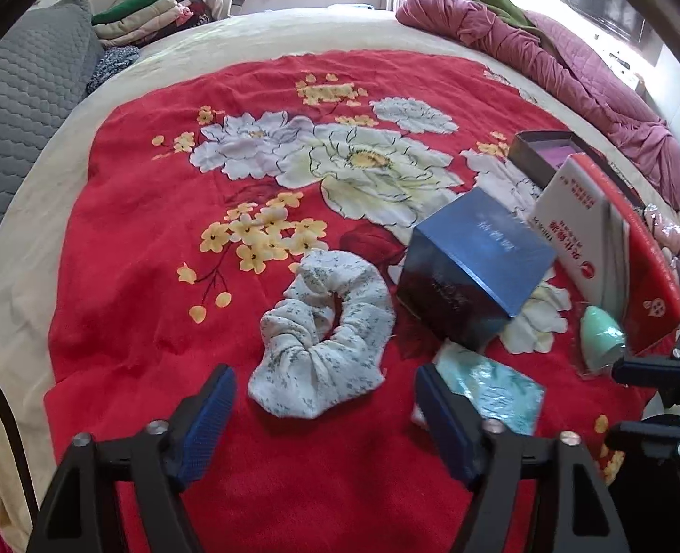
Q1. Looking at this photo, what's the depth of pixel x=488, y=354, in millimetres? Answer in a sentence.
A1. The camera sees pixel x=488, y=354 at a depth of 185 mm.

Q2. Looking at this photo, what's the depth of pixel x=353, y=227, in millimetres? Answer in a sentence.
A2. The camera sees pixel x=353, y=227 at a depth of 220 mm.

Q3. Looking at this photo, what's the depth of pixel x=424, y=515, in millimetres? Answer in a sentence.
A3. The camera sees pixel x=424, y=515 at a depth of 117 mm.

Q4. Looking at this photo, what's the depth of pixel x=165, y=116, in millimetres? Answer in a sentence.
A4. The camera sees pixel x=165, y=116 at a depth of 300 mm.

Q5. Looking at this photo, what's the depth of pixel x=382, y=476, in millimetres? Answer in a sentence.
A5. The camera sees pixel x=382, y=476 at a depth of 132 mm.

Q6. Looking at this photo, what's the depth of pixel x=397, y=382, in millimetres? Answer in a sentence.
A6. The camera sees pixel x=397, y=382 at a depth of 164 mm.

